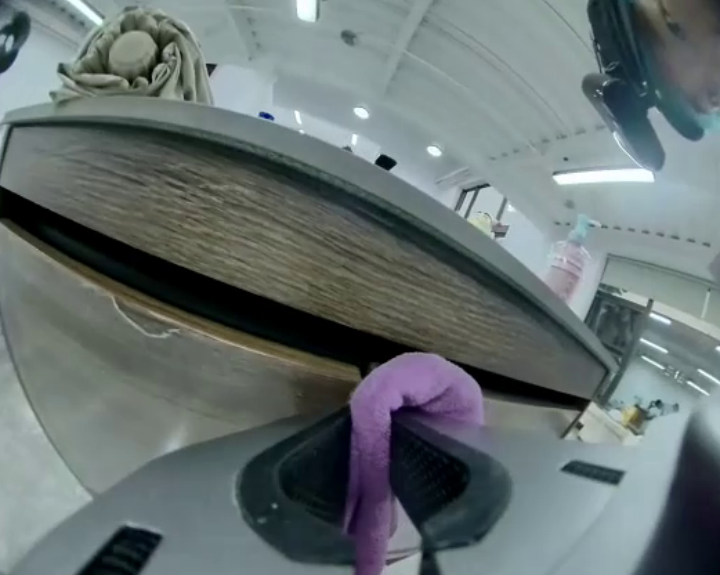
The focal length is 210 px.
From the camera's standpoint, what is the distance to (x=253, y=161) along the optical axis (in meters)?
0.071

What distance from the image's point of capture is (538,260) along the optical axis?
3244mm

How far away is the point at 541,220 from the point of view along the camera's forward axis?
310.2cm

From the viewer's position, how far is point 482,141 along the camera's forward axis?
2351 mm

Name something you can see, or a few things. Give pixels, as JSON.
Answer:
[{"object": "cloth", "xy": [420, 386]}, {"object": "wood-grain cabinet door", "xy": [149, 346]}]
